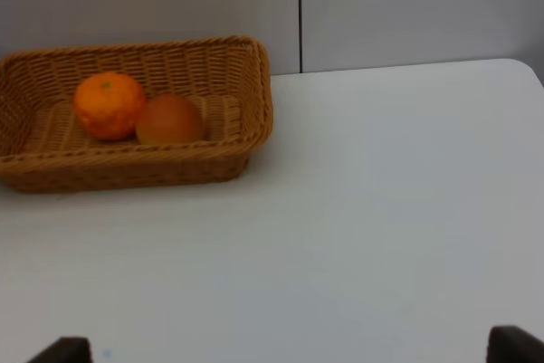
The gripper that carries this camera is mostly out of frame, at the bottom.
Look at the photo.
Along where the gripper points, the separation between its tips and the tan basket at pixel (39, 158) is 0.38 m.
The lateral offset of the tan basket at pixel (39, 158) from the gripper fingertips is 0.21 m to the left.
